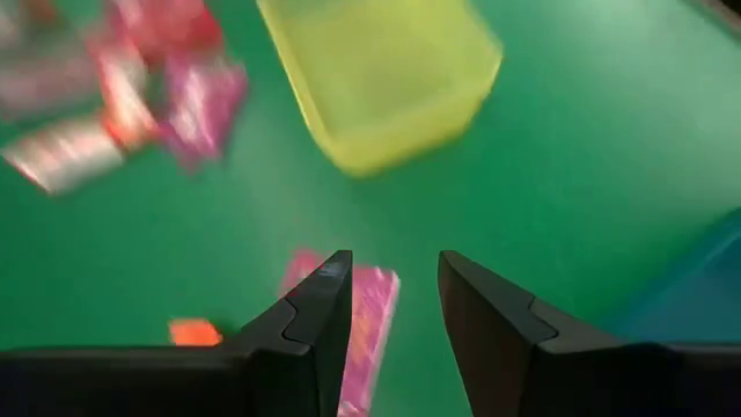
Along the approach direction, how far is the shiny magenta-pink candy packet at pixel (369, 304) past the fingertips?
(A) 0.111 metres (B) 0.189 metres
(A) 0.111 metres
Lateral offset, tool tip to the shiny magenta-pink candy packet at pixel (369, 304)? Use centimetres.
1.1 centimetres to the left
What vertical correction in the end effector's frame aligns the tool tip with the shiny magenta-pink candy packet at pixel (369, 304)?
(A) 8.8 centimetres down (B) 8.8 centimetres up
(A) 8.8 centimetres down
